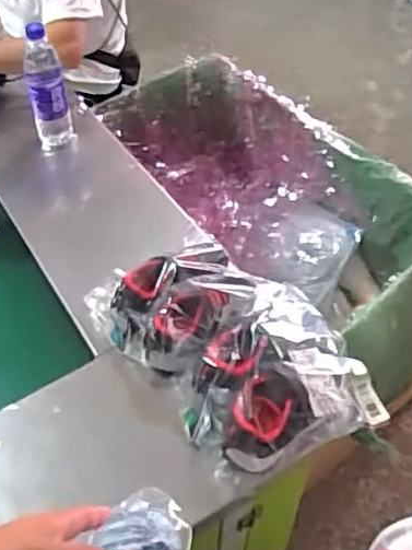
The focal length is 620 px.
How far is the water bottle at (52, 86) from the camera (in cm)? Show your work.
Edges: (32, 21), (60, 148)
True span: about 22.6 cm
Apparent span = sqrt((60 - 32)^2 + (148 - 21)^2) = 130 px
Distance from the camera = focal length * true span / apparent span = 620 * 22.6 / 130 = 107.8 cm
